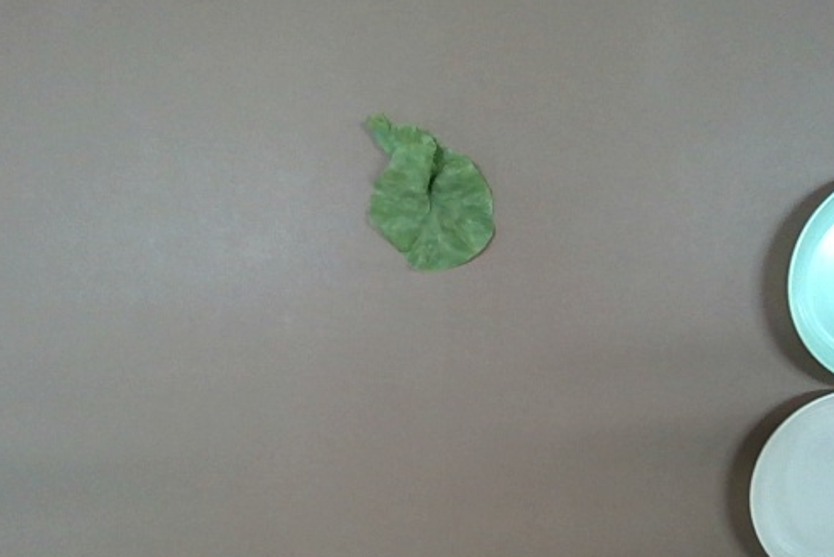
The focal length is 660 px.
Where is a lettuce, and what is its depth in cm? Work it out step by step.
Pixel: (430, 200)
Endpoints: (430, 135), (433, 270)
Size in pixels = sqrt((433 - 430)^2 + (270 - 135)^2) = 135 px
Actual size: about 11.8 cm
Distance from the camera = focal length * actual size / size in pixels = 660 * 11.8 / 135 = 57.7 cm
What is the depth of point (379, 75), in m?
0.581
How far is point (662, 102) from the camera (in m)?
0.581
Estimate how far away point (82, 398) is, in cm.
62.6
